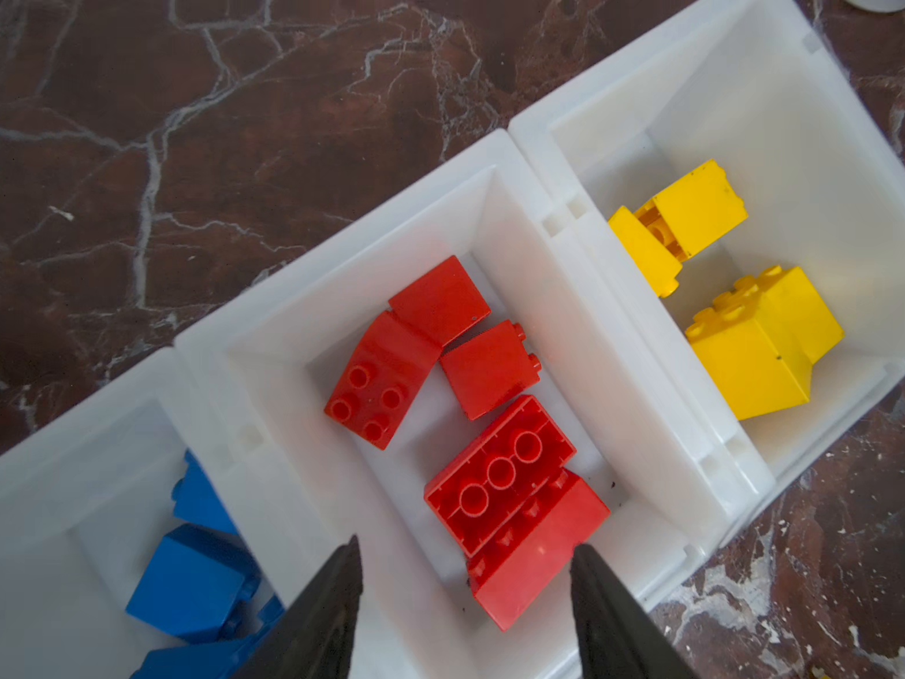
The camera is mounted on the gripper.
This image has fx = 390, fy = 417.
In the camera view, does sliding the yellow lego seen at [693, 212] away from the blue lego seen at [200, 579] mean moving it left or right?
Right.
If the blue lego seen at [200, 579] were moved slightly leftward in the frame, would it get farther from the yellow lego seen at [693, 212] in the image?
Yes.
